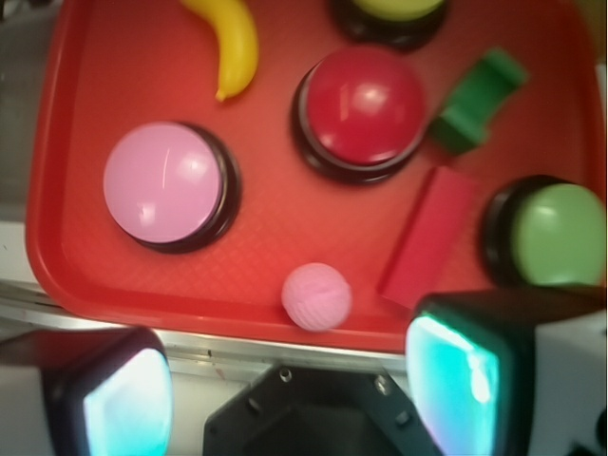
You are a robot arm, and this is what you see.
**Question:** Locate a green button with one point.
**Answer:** (561, 233)

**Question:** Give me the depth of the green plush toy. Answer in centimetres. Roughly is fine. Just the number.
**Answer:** no green plush toy visible

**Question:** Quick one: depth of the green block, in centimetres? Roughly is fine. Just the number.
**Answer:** 19

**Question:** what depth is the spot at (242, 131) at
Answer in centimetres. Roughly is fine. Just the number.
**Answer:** 21

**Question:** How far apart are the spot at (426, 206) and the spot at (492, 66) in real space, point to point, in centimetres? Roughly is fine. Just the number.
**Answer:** 10

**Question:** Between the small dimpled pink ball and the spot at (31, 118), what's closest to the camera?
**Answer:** small dimpled pink ball

